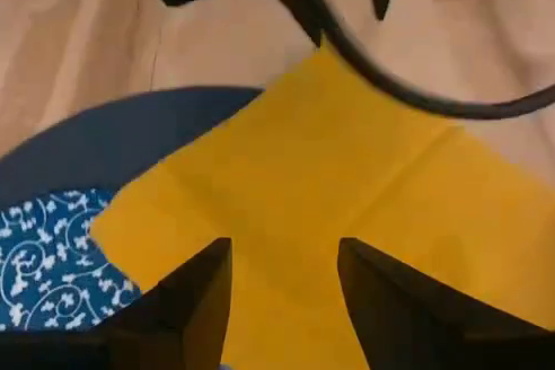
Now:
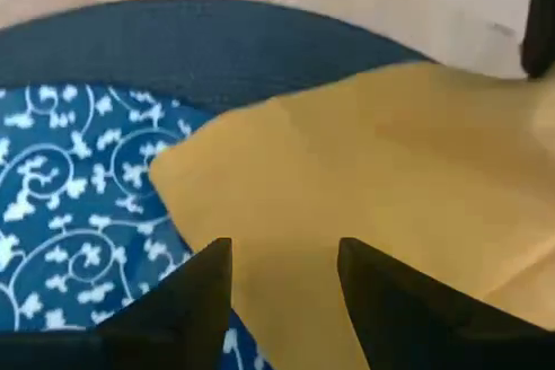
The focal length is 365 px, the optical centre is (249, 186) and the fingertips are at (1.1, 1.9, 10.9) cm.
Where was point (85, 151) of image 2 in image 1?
[48, 238]
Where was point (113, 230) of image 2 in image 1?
[78, 280]
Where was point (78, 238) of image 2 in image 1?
[58, 292]
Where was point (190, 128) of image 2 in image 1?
[106, 202]
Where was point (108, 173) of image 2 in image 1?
[66, 246]
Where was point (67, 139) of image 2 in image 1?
[35, 234]
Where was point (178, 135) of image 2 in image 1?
[100, 209]
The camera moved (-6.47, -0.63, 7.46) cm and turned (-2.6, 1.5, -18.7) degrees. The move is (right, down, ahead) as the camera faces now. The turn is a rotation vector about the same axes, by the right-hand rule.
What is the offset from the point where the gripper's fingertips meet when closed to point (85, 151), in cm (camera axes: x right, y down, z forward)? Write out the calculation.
Same point in image 1: (48, 238)
Lens distortion: small
Corrected for the turn = (48, 238) rotated by (2.6, -1.5, 18.7) degrees = (32, 153)
Parallax in x = 32 - 85 = -53 px
Pixels from centre = 32 - 249 = -217 px
Depth = (focal length * move right - pixels from centre * move ahead) / parallax = (365 * (-6.47) - (-217) * 7.46) / (-53) = (-2361.55 - (-1618.82)) / (-53) = -742.73 / (-53) = 14.0 cm
Right of the camera = (x - centre x) * depth / focal length = (85 - 249) * 14.0 / 365 = -6.3 cm
Down from the camera = (y - centre y) * depth / focal length = (151 - 186) * 14.0 / 365 = -1.3 cm
From the fingertips = (right, down, depth) - fingertips = (-6.3, -1.3, 14.0) - (1.1, 1.9, 10.9) = (-7.4, -3.2, 3.1) cm
Between the fingers? no
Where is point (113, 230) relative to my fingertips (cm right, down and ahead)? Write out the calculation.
Same point in image 1: (78, 280)
Lens distortion: small
Corrected for the turn = (78, 280) rotated by (2.6, -1.5, 18.7) degrees = (49, 203)
Parallax in x = 49 - 113 = -64 px
Pixels from centre = 49 - 249 = -200 px
Depth = (focal length * move right - pixels from centre * move ahead) / parallax = (365 * (-6.47) - (-200) * 7.46) / (-64) = (-2361.55 - (-1492)) / (-64) = -869.55 / (-64) = 13.6 cm
Right of the camera = (x - centre x) * depth / focal length = (113 - 249) * 13.6 / 365 = -5.1 cm
Down from the camera = (y - centre y) * depth / focal length = (230 - 186) * 13.6 / 365 = 1.6 cm
From the fingertips = (right, down, depth) - fingertips = (-5.1, 1.6, 13.6) - (1.1, 1.9, 10.9) = (-6.2, -0.3, 2.7) cm
Between the fingers? no
